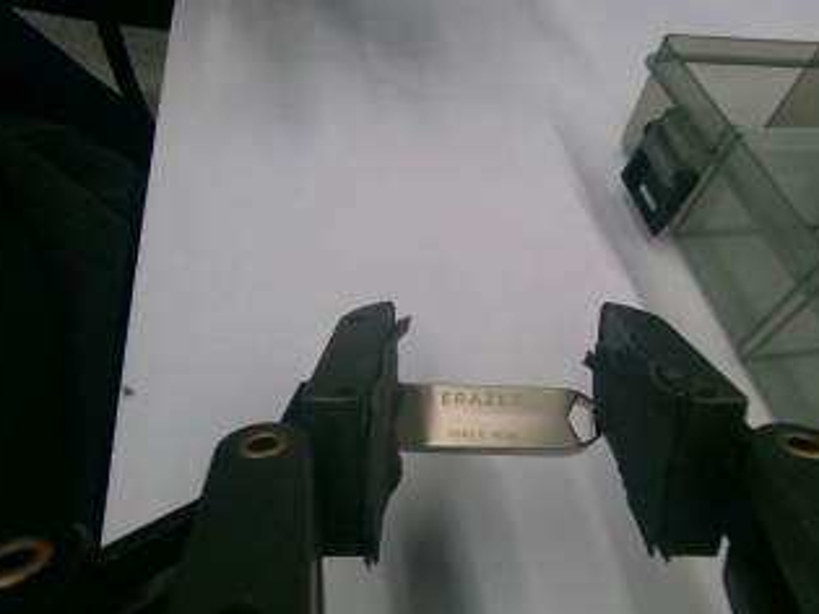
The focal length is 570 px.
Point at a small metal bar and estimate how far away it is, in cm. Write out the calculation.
Position in the image: (456, 420)
Edges: (497, 454), (498, 386)
Size in pixels = √((498 - 497)² + (454 - 386)²) = 68 px
Actual size ≈ 1.1 cm
Depth = focal length · actual size / size in pixels = 570 · 1.1 / 68 = 9.2 cm
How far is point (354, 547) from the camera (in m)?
0.072
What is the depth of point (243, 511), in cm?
5.6
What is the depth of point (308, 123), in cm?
19.9
